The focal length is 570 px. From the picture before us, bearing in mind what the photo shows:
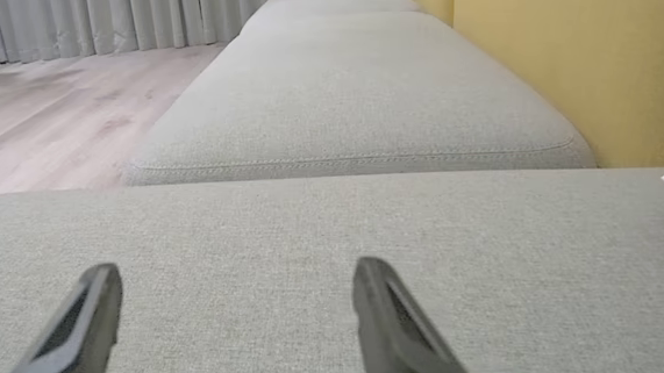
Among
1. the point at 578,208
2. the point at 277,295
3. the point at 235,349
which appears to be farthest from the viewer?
the point at 578,208

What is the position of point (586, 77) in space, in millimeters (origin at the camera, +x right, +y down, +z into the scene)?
(305, -131, 773)

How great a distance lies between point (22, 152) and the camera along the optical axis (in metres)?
1.889

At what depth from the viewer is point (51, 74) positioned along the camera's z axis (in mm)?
3261

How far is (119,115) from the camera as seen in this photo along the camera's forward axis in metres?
2.255

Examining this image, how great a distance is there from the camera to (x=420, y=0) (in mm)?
2066

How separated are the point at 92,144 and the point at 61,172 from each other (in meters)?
0.261

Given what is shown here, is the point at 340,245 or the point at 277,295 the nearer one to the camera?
the point at 277,295

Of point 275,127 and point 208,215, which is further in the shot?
point 275,127

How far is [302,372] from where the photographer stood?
0.254m

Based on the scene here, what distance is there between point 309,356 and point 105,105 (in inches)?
96.95

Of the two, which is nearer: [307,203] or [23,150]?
[307,203]

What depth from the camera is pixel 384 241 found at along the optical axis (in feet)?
1.190

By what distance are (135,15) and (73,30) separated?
1.526ft

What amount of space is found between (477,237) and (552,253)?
0.137ft

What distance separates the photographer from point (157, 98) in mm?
2482

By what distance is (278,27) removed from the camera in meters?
1.457

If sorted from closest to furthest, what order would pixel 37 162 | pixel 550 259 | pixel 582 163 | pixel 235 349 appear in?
pixel 235 349 < pixel 550 259 < pixel 582 163 < pixel 37 162

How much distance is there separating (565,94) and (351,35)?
49.0 cm

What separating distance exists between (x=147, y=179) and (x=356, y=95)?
290 mm

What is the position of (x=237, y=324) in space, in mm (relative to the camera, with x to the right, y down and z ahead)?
(-47, 70, 284)

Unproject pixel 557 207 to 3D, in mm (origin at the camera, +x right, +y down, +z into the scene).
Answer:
(147, 15, 412)

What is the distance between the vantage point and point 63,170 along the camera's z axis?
1.696 metres
